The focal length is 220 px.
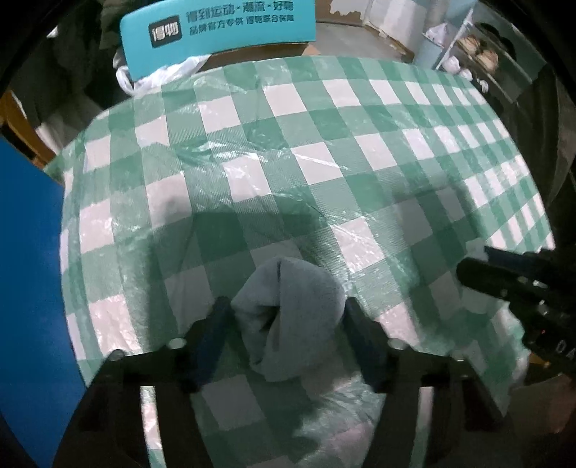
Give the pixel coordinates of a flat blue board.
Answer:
(32, 288)

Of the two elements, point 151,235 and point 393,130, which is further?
point 393,130

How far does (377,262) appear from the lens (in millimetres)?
144

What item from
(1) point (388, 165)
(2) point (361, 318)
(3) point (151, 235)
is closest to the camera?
(2) point (361, 318)

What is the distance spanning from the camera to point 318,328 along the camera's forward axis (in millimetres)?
95

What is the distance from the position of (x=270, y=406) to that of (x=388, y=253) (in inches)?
5.09

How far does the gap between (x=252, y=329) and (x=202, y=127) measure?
0.148m

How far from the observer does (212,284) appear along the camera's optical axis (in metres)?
0.123

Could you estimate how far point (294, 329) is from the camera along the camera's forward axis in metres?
0.092

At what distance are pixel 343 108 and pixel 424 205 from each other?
112mm

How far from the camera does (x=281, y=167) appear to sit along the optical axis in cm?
15.0

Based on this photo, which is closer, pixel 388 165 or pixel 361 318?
pixel 361 318

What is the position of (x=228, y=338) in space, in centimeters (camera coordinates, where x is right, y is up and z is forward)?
(-3.3, -5.5, 11.6)

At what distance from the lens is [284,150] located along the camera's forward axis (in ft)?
0.504

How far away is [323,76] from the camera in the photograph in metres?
0.168

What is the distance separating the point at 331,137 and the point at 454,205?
0.134 m

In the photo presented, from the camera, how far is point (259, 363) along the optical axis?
0.331 feet

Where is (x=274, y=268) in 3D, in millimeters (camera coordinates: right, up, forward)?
(-6, -11, 97)
